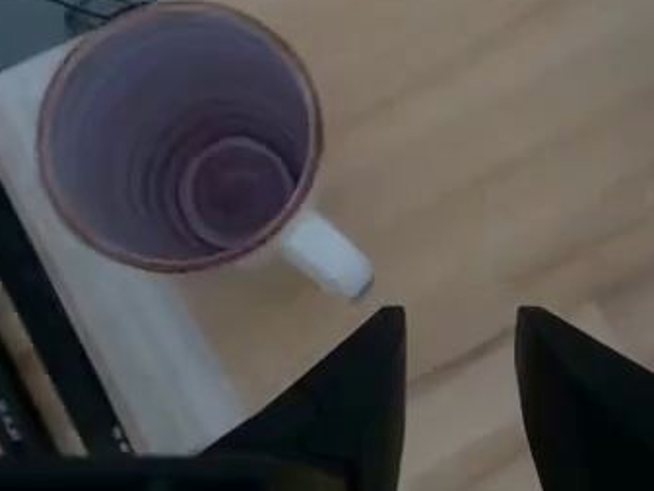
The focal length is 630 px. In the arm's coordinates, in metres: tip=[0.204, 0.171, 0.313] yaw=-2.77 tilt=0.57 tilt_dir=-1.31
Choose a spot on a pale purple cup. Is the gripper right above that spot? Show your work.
Pale purple cup: pixel (185, 134)
Going straight down, the gripper lands at: (405, 359)
Error right in the picture ≈ -0.090 m
Error up in the picture ≈ 0.086 m
Picture right, in the arm's axes = (cos(yaw), sin(yaw)) = (cos(-2.77), sin(-2.77)) = (-0.932, -0.363)
Picture up, in the arm's axes = (-sin(yaw), cos(yaw)) = (0.363, -0.932)
Move = error right * picture right + error up * picture up = -0.090 * (-0.932, -0.363) + 0.086 * (0.363, -0.932) = (0.115, -0.047) m
New position = tip + move = (0.204, 0.171) + (0.115, -0.047) = (0.319, 0.124) m
Distance to move = sqrt(0.115^2 + (-0.047)^2) = 0.124 m
Lined up (within 0.02 m)? 0.124 >= 0.02, so no
